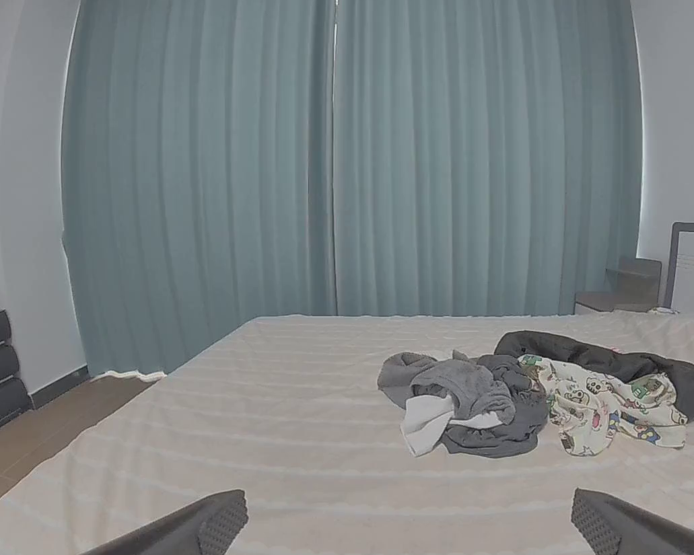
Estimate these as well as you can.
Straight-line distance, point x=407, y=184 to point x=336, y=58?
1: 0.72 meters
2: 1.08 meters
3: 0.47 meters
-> 1: 0.72 meters
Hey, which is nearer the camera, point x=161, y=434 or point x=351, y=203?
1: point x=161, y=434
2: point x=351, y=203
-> 1: point x=161, y=434
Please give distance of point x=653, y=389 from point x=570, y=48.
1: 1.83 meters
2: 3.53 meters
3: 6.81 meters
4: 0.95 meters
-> 1: 1.83 meters
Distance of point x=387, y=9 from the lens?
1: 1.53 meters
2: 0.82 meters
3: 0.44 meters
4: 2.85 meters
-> 1: 1.53 meters
